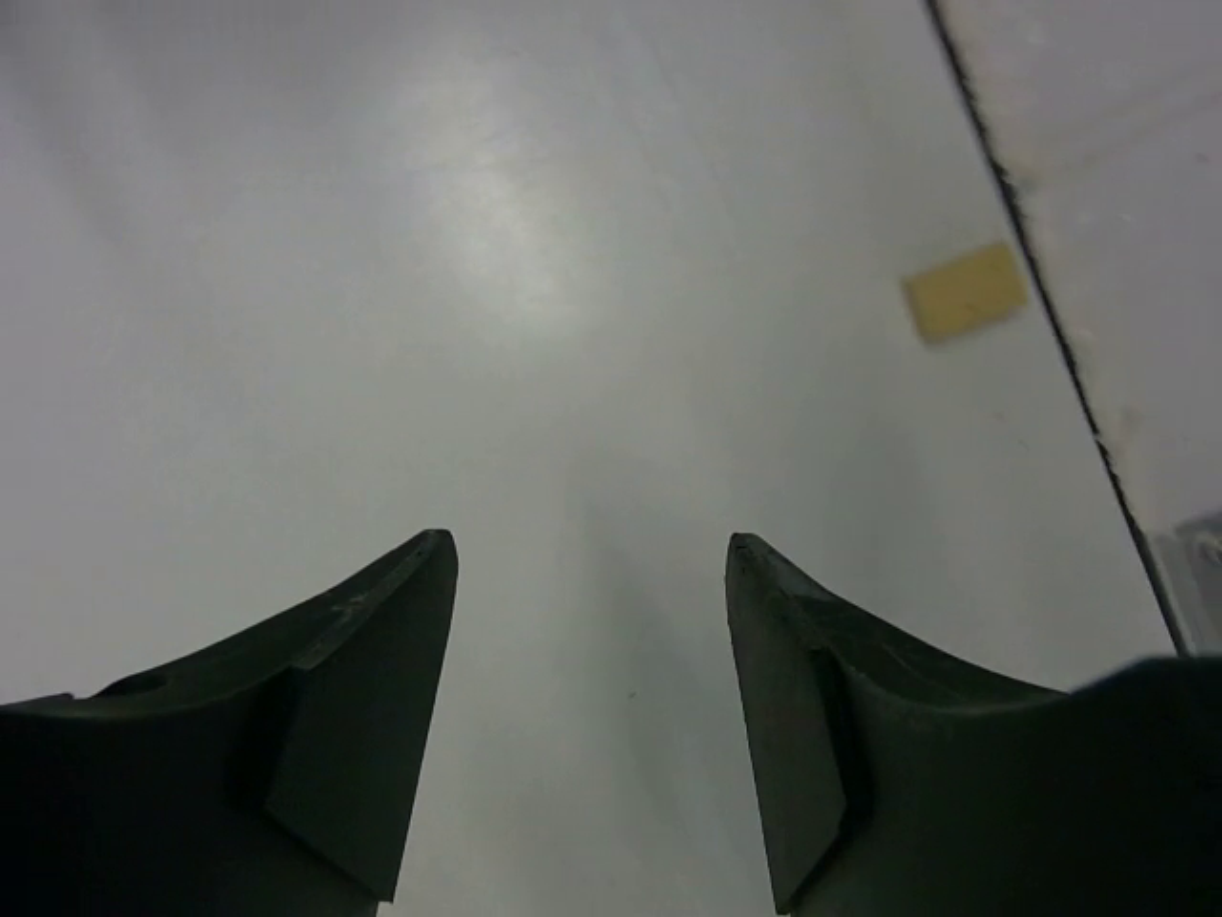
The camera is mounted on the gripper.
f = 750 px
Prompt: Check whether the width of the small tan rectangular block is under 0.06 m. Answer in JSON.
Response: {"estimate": true}

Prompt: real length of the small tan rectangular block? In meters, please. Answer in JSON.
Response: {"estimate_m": 0.038}

